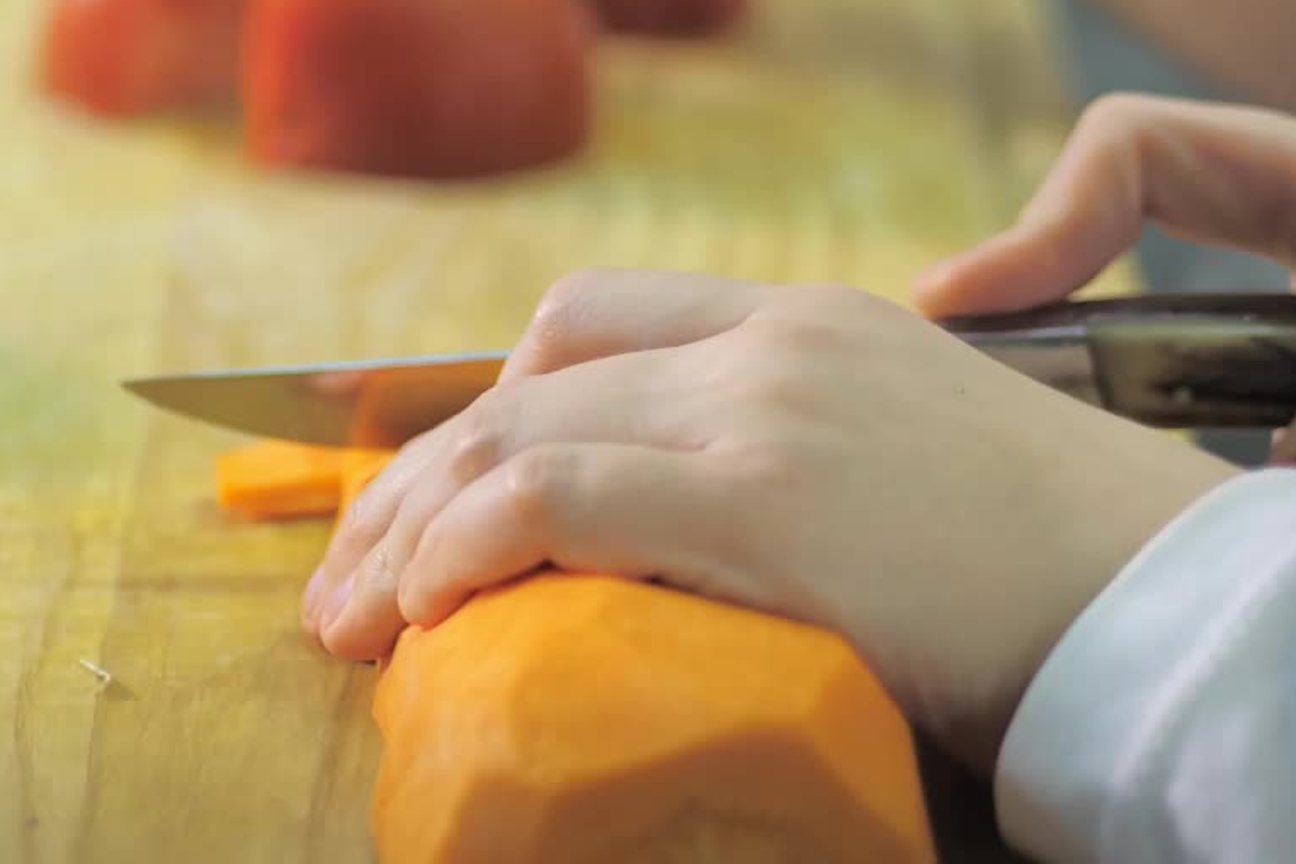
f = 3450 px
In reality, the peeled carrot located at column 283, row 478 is 12 millimetres wide.
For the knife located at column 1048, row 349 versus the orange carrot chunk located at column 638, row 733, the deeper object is the knife.
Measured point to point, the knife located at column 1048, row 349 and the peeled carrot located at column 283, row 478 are 126 millimetres apart.
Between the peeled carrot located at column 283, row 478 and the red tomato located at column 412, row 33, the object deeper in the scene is the red tomato.
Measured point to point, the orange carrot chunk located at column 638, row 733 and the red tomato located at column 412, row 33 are 278 millimetres apart.
